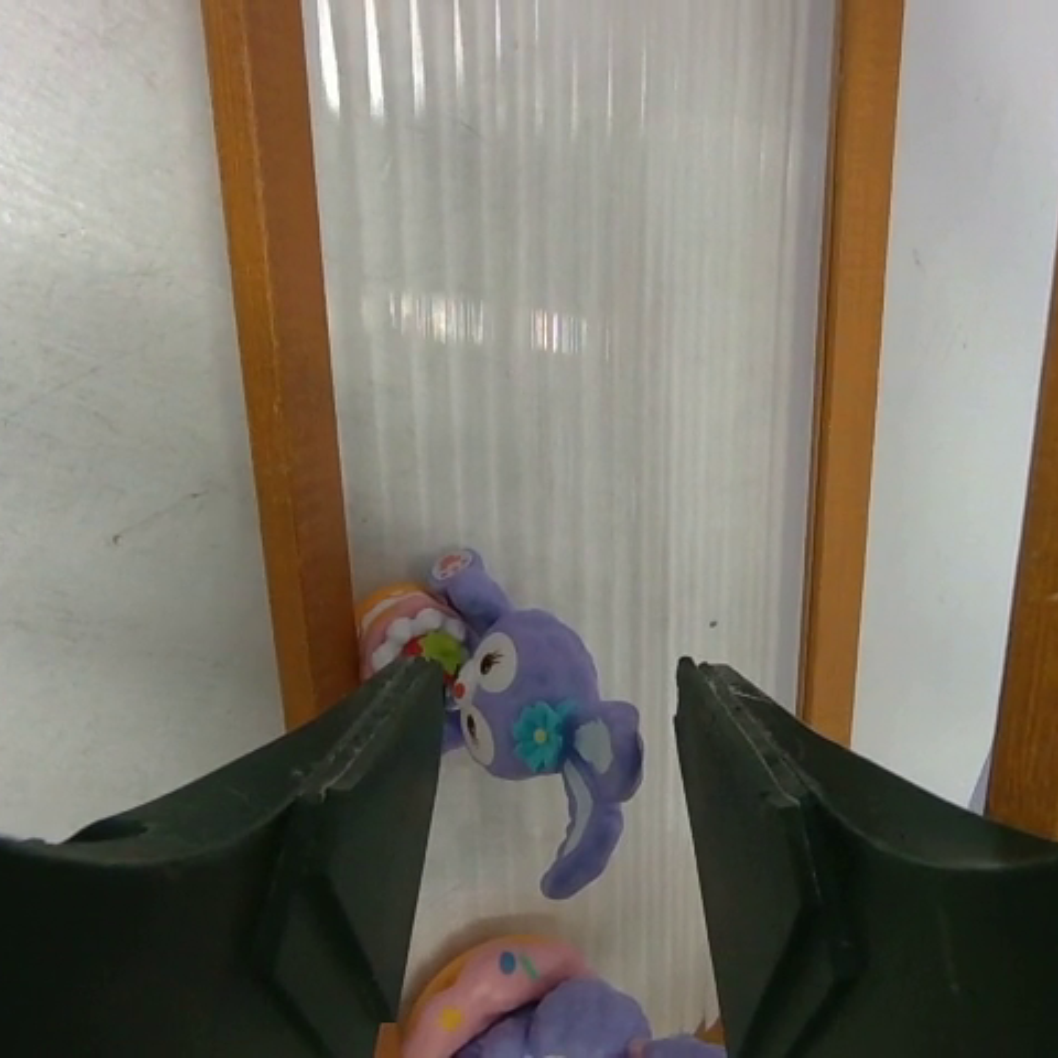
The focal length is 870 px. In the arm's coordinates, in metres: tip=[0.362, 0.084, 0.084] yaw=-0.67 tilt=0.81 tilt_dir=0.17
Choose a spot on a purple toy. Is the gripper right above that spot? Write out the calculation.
Purple toy: at (530, 710)
Where the gripper would land: (372, 530)
Offset right in the picture ≈ 0.005 m
Offset up in the picture ≈ -0.020 m
Picture right, in the arm's axes = (cos(yaw), sin(yaw)) = (cos(-0.67), sin(-0.67)) = (0.784, -0.621)
Picture up, in the arm's axes = (-sin(yaw), cos(yaw)) = (0.621, 0.784)
Move = offset right × picture right + offset up × picture up = 0.005 × (0.784, -0.621) + (-0.020) × (0.621, 0.784) = (-0.009, -0.019) m
New position = tip + move = (0.362, 0.084) + (-0.009, -0.019) = (0.353, 0.065) m
Distance to move = √((-0.009)² + (-0.019)²) = 0.021 m
Lined up (within 0.02 m)? 0.021 ≥ 0.02, so no
